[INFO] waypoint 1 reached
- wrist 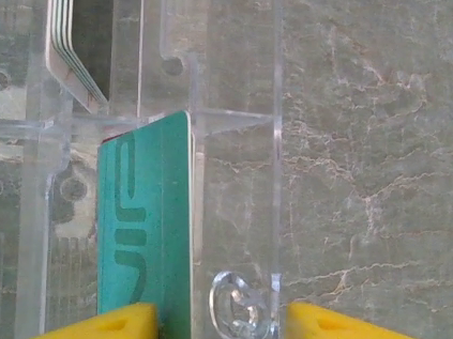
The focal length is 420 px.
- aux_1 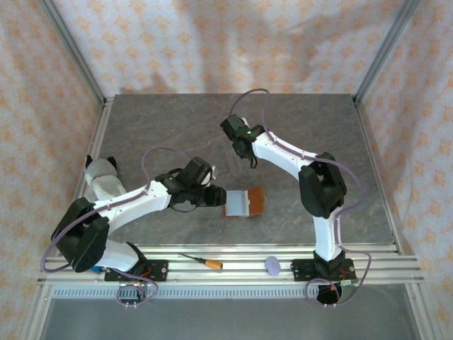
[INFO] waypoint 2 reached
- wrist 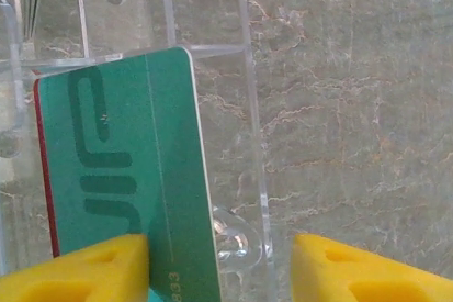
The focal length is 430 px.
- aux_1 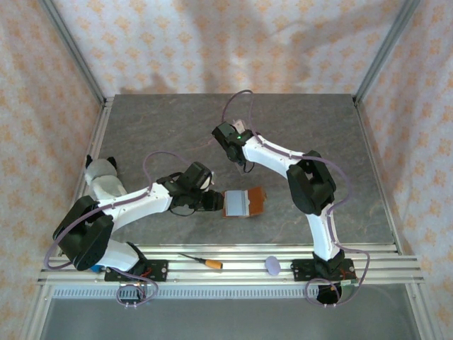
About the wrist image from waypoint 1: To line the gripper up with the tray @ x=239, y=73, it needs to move 0.8 cm right.
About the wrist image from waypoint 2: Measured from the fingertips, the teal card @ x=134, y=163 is 2.8 cm away.
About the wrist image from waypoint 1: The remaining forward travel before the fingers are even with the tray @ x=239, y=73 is 13.9 cm.
